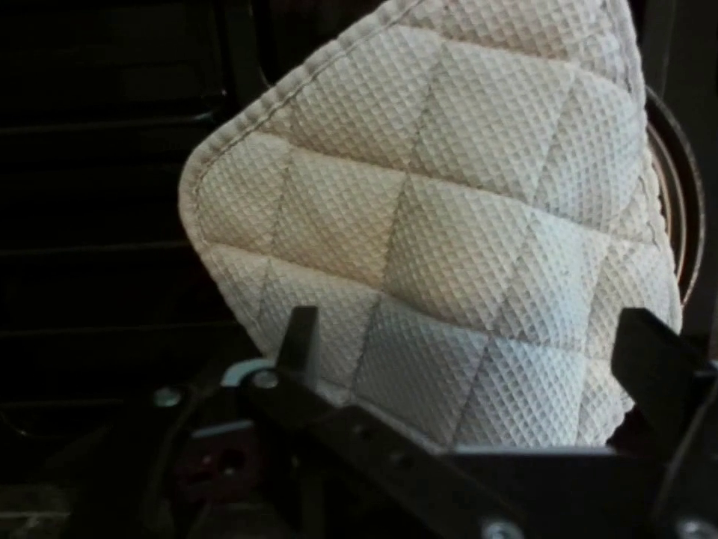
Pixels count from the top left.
I'd like to know which is nearer the camera: point (494, 290) or point (689, 51). point (494, 290)
Is the distance from the camera to the pot near (686, 195) greater than the distance to point (633, 477)? yes
I need to know if point (291, 387) is closer than 20cm to the camera. yes
Need depth of point (260, 66) from the camera. 28.6cm
Q: distance between point (651, 355) and the pot near (686, 195)? 20.1cm
Length of the straight line joining point (689, 51) and point (494, 290)? 19.6cm
What distance separates point (639, 386) from the camera? 14.6cm
